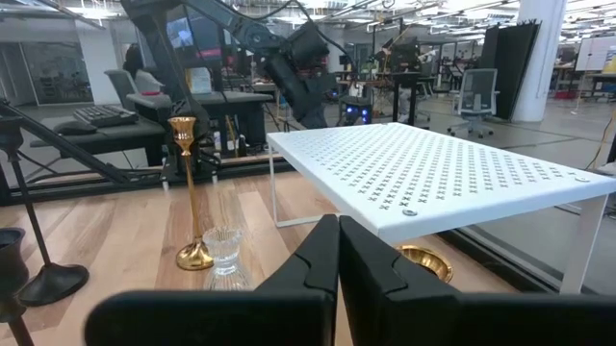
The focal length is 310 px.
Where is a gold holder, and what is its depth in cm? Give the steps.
Position in the image: (193, 259)
Opposite edges: (187, 117), (195, 269)
Apparent span = √((195 − 187)² + (269 − 117)²) = 152 px
Actual span ≈ 19.4 cm
Depth = focal length × actual span / apparent span = 310 × 19.4 / 152 = 39.6 cm
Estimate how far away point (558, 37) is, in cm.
470.0
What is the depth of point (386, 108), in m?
4.561
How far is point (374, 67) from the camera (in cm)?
429.5
